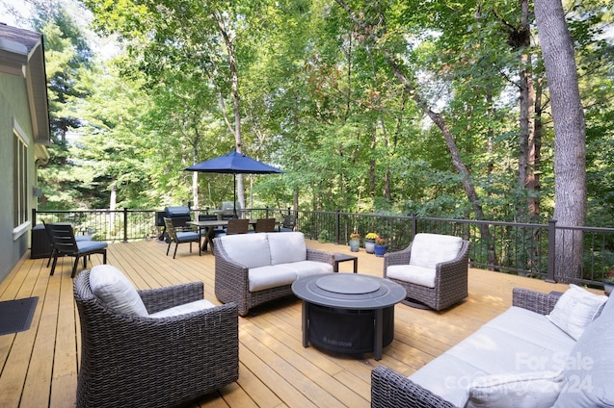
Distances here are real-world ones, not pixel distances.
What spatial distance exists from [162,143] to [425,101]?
10.7 metres

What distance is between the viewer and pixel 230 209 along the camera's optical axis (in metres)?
9.65

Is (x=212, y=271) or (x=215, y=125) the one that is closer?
(x=212, y=271)

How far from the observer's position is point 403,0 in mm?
7777

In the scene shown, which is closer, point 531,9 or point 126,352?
point 126,352

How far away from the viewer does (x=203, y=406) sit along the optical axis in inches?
72.0

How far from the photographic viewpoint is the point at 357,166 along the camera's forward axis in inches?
401

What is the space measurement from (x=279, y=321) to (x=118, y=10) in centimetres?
892

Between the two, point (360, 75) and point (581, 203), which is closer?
point (581, 203)

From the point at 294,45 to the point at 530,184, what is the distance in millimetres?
8164

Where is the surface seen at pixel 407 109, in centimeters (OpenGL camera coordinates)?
(349, 330, -1022)

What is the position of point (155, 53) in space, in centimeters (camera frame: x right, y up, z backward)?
(-435, 434, -844)

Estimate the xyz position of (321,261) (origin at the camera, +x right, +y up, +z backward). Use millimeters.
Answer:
(191, -759, -3887)

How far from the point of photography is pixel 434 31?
8740mm

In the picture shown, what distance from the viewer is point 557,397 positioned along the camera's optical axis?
0.88 meters

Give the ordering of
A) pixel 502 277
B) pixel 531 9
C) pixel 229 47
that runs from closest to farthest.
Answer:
pixel 502 277
pixel 531 9
pixel 229 47

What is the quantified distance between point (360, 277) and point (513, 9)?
7671mm

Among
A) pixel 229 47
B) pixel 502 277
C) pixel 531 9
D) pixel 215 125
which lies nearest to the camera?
pixel 502 277

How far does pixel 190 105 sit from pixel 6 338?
10.7 meters

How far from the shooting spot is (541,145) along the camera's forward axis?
735 centimetres

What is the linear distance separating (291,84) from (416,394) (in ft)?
34.2

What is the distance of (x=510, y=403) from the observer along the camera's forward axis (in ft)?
2.93

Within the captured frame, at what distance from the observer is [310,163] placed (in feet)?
32.1
